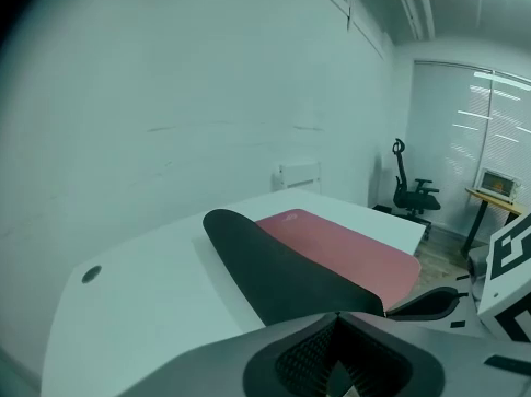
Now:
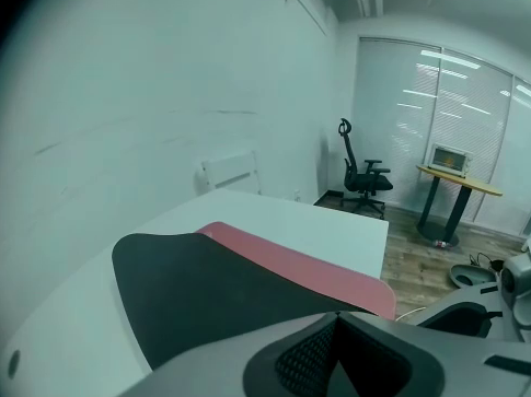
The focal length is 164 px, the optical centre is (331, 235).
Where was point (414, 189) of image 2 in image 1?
[462, 212]
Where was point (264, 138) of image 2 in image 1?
[328, 152]
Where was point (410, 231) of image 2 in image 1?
[453, 253]
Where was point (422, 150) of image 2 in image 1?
[473, 173]
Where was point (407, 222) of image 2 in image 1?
[452, 245]
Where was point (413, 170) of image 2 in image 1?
[463, 192]
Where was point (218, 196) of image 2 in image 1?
[294, 193]
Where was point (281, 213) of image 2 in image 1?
[345, 210]
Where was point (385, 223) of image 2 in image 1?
[422, 228]
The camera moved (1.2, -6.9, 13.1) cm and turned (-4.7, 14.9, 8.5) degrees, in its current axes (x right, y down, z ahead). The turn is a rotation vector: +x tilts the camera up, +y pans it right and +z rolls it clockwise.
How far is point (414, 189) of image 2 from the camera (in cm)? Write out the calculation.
Same point in image 1: (462, 212)
Lens distortion: too large to triangulate
Depth by eye ~ 233.3 cm
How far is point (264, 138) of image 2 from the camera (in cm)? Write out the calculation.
Same point in image 1: (328, 152)
Lens distortion: too large to triangulate
Depth by eye ~ 94.2 cm
